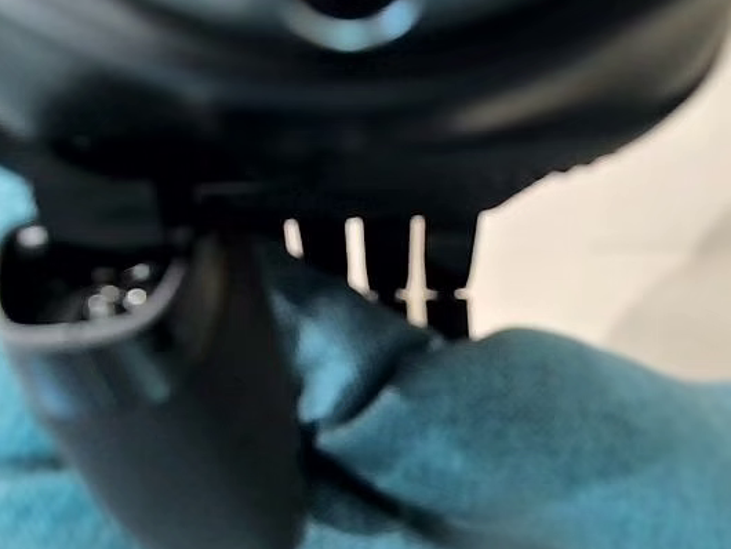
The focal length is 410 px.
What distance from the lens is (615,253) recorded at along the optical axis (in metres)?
0.361

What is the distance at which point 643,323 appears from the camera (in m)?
0.320

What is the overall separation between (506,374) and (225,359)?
0.062 metres

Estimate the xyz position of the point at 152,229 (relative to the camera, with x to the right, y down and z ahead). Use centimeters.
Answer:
(-3.0, -0.6, 6.1)

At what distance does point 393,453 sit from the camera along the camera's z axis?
0.282 ft

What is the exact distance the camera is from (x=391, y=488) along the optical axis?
0.088 m

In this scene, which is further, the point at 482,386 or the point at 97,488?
the point at 482,386

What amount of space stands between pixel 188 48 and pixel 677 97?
66 mm

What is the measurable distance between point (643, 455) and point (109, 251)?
0.405 ft

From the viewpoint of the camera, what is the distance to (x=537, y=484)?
0.312 feet

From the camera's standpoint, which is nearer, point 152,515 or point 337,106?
point 337,106

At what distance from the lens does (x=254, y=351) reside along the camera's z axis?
0.240 ft

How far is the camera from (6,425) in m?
0.091

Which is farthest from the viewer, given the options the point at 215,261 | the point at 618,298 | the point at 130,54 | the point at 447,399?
the point at 618,298

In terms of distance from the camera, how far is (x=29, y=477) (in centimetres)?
9.2

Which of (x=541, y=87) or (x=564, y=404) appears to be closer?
(x=541, y=87)

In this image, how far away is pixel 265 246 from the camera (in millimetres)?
90

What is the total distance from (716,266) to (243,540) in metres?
0.346

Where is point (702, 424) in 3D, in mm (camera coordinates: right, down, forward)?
(99, 44, 117)

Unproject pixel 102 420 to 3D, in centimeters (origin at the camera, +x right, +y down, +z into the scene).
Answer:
(-3.8, 2.1, 6.1)

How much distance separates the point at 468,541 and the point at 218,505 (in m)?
0.056

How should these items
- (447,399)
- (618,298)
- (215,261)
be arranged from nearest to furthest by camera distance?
(215,261), (447,399), (618,298)

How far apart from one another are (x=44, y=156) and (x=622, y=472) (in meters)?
0.129
